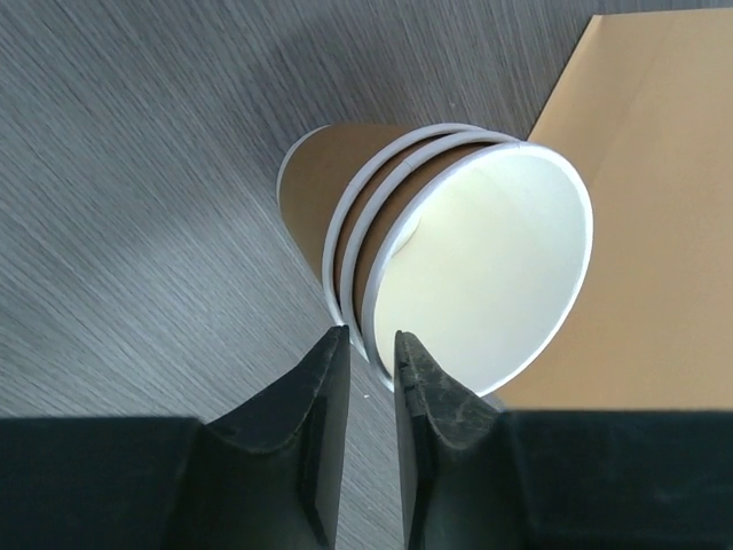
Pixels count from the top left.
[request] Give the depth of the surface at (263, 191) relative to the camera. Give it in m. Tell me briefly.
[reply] Approximately 0.23 m.
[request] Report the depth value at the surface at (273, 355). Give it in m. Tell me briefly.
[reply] Approximately 0.27 m.
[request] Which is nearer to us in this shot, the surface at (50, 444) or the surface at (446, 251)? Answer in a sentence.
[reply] The closer one is the surface at (50, 444).
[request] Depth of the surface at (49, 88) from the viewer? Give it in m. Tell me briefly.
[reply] 0.18 m from the camera.
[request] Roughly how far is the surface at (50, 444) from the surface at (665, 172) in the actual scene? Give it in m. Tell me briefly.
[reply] Around 0.25 m.
